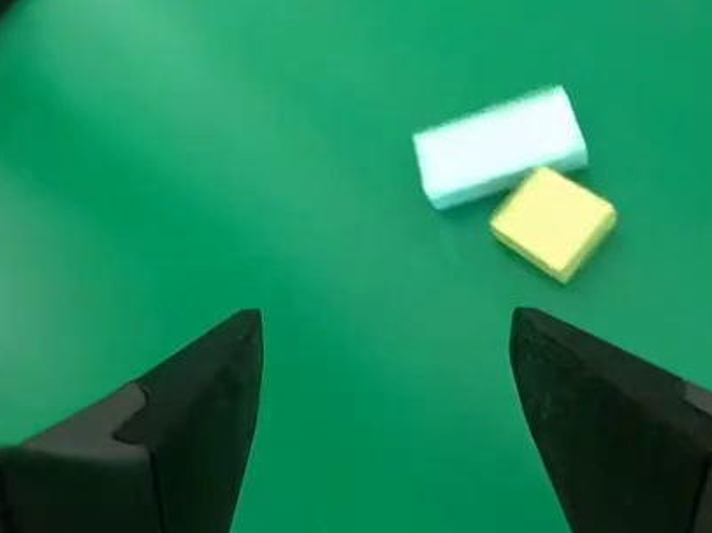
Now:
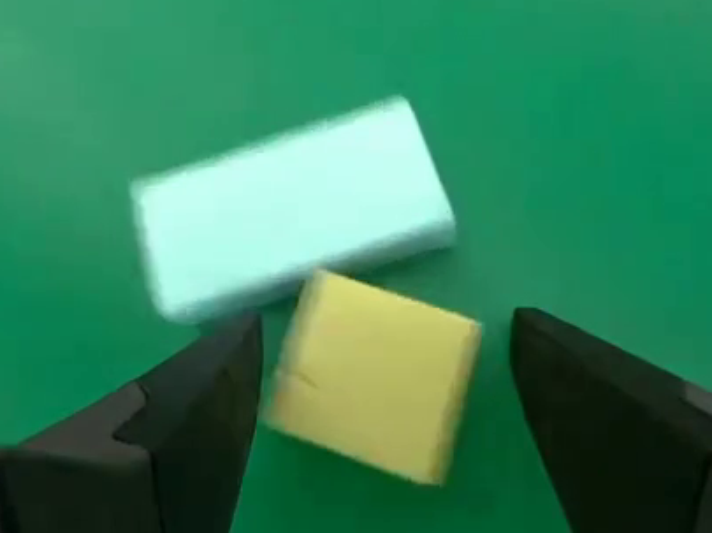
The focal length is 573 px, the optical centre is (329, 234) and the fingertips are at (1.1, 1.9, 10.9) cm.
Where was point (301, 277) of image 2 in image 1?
[499, 182]
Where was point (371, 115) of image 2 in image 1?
[542, 93]
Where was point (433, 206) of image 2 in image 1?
[574, 142]
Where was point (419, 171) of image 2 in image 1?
[567, 124]
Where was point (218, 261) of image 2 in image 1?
[457, 172]
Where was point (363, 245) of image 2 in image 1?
[534, 163]
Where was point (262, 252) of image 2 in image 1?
[480, 168]
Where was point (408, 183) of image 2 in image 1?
[561, 130]
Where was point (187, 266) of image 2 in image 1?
[441, 174]
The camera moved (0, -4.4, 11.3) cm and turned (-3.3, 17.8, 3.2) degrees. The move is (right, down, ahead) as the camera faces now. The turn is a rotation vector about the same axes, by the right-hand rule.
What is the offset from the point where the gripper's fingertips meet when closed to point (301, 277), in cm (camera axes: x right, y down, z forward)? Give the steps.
In image 1: (499, 182)
Lens distortion: small
Without the rotation = (499, 182) rotated by (3.3, -17.8, -3.2) degrees = (313, 147)
Parallax in y = 147 − 277 = -130 px
Pixels from centre = 147 − 234 = -87 px
Depth = (focal length × move down − pixels from centre × move ahead) / parallax = (573 × (-4.4) − (-87) × 11.3) / (-130) = (-2521.2 − (-983.1)) / (-130) = -1538.1 / (-130) = 11.8 cm
Right of the camera = (x − centre x) × depth / focal length = (301 − 329) × 11.8 / 573 = -0.6 cm
Down from the camera = (y − centre y) × depth / focal length = (277 − 234) × 11.8 / 573 = 0.9 cm
Offset = (right, down, depth) − fingertips = (-0.6, 0.9, 11.8) − (1.1, 1.9, 10.9) = (-1.7, -1.0, 0.9) cm
Would the fingertips close on that exact spot? maybe
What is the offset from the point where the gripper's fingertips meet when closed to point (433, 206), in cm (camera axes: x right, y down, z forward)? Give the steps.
In image 1: (574, 142)
Lens distortion: small
Without the rotation = (574, 142) rotated by (3.3, -17.8, -3.2) degrees = (378, 108)
Parallax in y = 108 − 206 = -98 px
Pixels from centre = 108 − 234 = -126 px
Depth = (focal length × move down − pixels from centre × move ahead) / parallax = (573 × (-4.4) − (-126) × 11.3) / (-98) = (-2521.2 − (-1423.8)) / (-98) = -1097.4 / (-98) = 11.2 cm
Right of the camera = (x − centre x) × depth / focal length = (433 − 329) × 11.2 / 573 = 2.0 cm
Down from the camera = (y − centre y) × depth / focal length = (206 − 234) × 11.2 / 573 = -0.5 cm
Offset = (right, down, depth) − fingertips = (2.0, -0.5, 11.2) − (1.1, 1.9, 10.9) = (0.9, -2.4, 0.3) cm
Would the fingertips close on that exact spot? no
